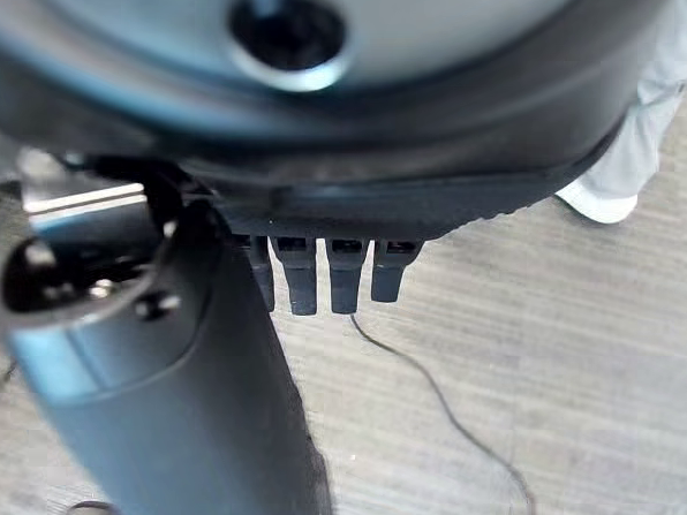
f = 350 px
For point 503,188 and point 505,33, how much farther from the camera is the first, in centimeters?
About 2.2 centimeters further away.
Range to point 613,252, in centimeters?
Roughly 65.7 centimeters.
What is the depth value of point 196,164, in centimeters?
5.3 centimeters.
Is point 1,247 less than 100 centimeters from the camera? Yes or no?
Yes
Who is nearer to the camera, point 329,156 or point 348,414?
I'd say point 329,156.
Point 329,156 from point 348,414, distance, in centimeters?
~60.0 centimeters
